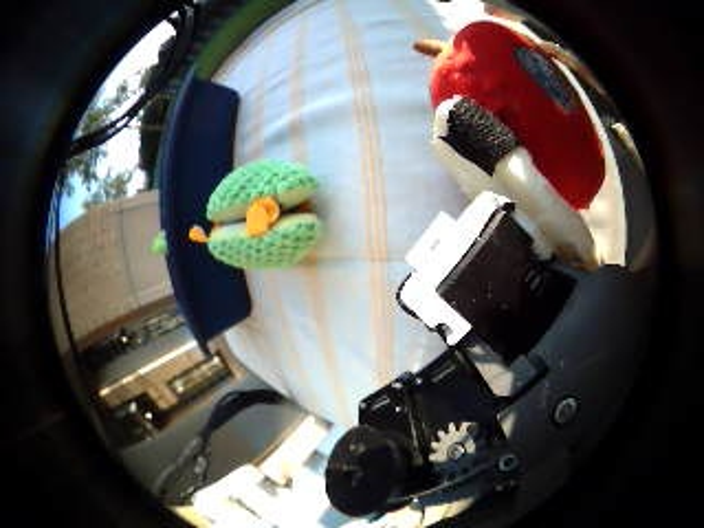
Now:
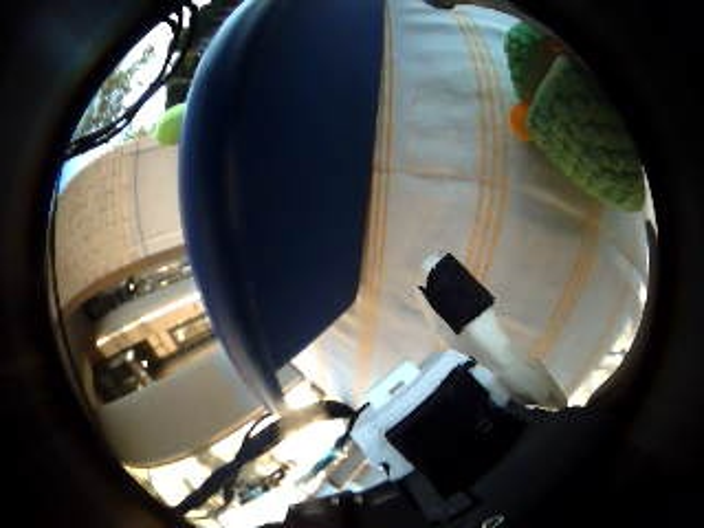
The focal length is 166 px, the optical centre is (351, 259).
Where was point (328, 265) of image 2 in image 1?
[223, 295]
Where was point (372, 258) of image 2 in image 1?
[251, 290]
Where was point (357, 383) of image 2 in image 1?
[281, 372]
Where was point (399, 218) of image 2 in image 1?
[251, 271]
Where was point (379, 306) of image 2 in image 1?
[261, 314]
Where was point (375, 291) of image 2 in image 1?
[257, 306]
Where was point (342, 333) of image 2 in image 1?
[259, 335]
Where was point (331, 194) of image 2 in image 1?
[216, 271]
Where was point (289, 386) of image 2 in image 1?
[294, 422]
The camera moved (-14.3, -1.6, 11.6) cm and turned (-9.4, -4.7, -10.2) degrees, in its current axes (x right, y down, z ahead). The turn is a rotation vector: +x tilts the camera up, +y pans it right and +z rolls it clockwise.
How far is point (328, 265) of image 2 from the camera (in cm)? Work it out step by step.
Same point in image 1: (223, 295)
Lens distortion: too large to triangulate
Depth ≈ 8.1 cm
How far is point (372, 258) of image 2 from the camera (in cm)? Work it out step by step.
Same point in image 1: (251, 290)
Lens distortion: too large to triangulate
Depth ≈ 11.4 cm
